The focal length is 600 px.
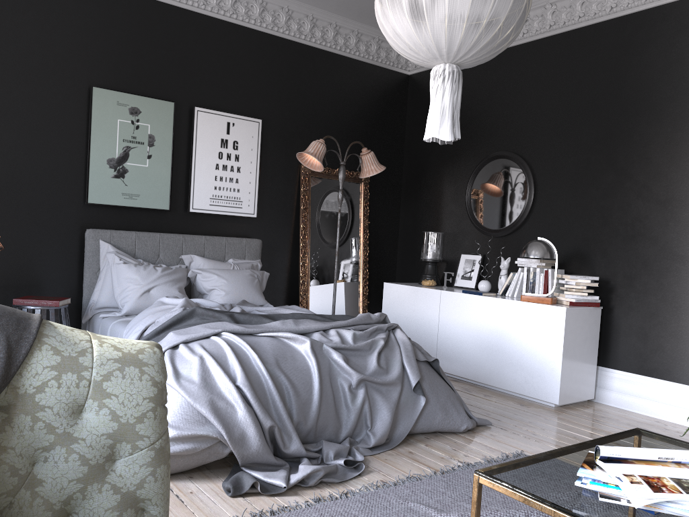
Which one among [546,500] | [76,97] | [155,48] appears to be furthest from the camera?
[155,48]

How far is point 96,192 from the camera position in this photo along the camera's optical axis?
5483 millimetres

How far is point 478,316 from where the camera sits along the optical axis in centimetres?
583

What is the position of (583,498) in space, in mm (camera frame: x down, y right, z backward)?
(706, 739, -1849)

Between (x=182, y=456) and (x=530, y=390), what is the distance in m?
3.33

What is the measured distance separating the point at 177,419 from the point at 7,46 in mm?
3783

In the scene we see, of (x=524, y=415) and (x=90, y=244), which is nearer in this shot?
(x=524, y=415)

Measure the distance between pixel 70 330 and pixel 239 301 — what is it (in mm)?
3352

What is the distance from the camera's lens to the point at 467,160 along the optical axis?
6.85 m

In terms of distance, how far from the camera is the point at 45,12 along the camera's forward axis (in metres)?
5.17

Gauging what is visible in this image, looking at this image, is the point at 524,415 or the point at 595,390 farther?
the point at 595,390

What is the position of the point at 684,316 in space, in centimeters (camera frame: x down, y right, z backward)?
(38, 280, -492)

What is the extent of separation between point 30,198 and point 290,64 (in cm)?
306

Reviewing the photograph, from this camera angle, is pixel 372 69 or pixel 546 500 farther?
pixel 372 69

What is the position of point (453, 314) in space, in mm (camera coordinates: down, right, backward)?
(452, 1111, -6098)

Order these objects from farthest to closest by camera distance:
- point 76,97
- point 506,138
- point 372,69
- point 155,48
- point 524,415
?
1. point 372,69
2. point 506,138
3. point 155,48
4. point 76,97
5. point 524,415

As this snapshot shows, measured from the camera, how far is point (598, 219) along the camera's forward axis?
5.55 meters

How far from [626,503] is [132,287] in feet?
14.1

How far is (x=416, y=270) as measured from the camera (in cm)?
749

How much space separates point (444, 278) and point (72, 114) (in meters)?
4.30

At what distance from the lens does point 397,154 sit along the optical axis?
7670 mm

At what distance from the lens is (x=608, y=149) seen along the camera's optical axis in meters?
5.49

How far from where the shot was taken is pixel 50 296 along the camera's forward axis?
5365 millimetres
